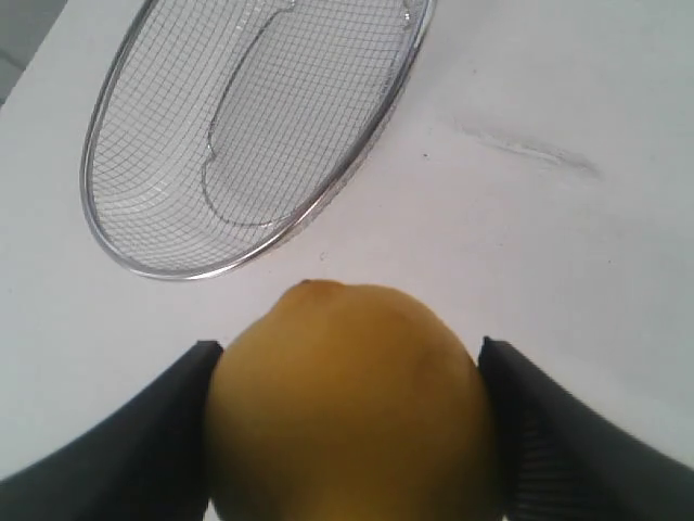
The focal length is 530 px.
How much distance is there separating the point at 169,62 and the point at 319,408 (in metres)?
0.360

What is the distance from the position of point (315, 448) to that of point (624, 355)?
0.206 meters

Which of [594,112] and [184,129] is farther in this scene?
[184,129]

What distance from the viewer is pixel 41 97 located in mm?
518

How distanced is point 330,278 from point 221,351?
20.9 centimetres

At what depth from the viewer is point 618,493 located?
64 mm

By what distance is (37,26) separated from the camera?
867mm

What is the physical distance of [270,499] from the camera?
0.282 feet

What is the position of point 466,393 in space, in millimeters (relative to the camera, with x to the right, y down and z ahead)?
(22, 29, 98)

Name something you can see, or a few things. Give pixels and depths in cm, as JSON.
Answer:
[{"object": "small bright yellow lemon", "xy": [347, 423], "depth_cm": 8.7}]

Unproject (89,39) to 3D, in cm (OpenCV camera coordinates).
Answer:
(-24.6, -18.9, 51.8)

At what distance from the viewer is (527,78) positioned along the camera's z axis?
31.0 centimetres

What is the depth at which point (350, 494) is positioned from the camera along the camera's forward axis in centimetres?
8.3

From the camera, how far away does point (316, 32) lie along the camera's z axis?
1.264ft

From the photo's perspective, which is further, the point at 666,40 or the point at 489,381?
the point at 666,40

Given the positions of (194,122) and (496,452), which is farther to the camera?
(194,122)

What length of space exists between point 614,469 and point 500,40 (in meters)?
0.305

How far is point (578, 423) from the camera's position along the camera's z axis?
8.3 centimetres
